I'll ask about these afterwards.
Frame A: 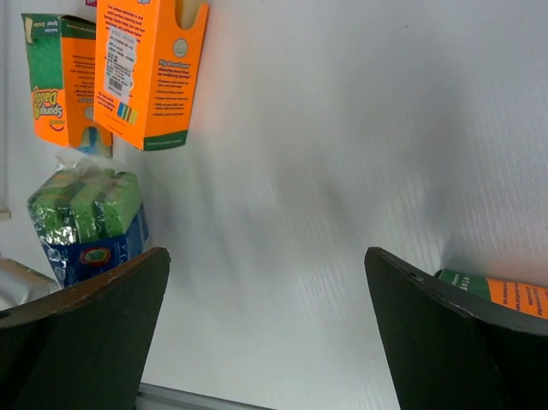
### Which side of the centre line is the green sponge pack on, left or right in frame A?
left

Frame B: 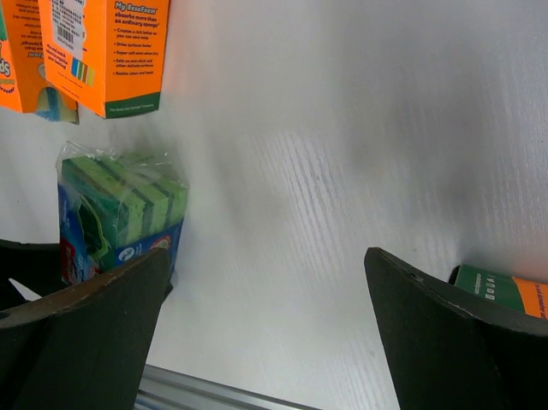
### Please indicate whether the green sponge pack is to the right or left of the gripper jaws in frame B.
left

